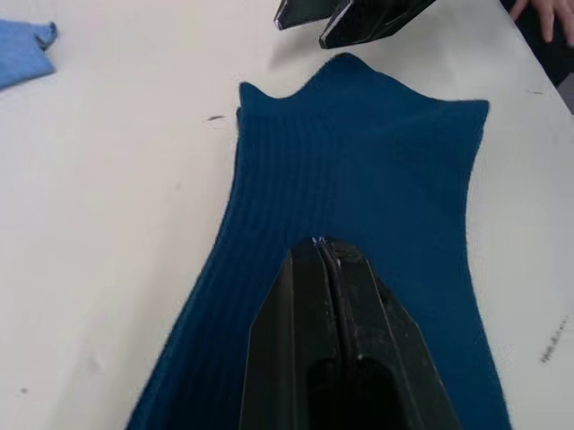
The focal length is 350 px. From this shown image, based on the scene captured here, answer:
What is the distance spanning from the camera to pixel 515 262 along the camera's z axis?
0.356ft

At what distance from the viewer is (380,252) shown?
0.107 meters

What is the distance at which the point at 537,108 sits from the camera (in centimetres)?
16.1

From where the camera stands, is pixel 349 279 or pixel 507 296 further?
pixel 507 296

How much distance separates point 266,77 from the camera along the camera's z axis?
179 millimetres

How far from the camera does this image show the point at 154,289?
10.3cm

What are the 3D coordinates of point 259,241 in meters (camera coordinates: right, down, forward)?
(-0.009, 0.008, 0.106)

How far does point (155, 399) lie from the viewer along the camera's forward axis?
0.081 m

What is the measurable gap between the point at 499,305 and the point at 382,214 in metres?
0.042

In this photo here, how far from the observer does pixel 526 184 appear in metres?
0.128

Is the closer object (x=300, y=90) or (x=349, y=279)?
(x=349, y=279)

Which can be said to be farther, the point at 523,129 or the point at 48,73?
the point at 48,73

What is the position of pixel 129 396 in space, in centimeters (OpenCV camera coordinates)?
(-3.8, 4.4, 8.5)

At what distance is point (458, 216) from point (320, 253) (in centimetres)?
6.3

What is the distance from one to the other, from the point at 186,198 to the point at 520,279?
111 millimetres

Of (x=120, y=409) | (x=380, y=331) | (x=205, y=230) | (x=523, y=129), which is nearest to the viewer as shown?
(x=380, y=331)

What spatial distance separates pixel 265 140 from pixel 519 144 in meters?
0.103

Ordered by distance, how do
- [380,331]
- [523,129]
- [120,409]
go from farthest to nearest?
[523,129]
[120,409]
[380,331]

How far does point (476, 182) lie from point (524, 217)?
19 mm

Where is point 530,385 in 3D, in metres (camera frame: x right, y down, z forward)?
(0.061, 0.043, 0.088)

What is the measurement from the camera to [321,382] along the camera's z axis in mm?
56

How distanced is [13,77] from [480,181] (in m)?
0.235

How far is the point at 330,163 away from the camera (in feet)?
0.412
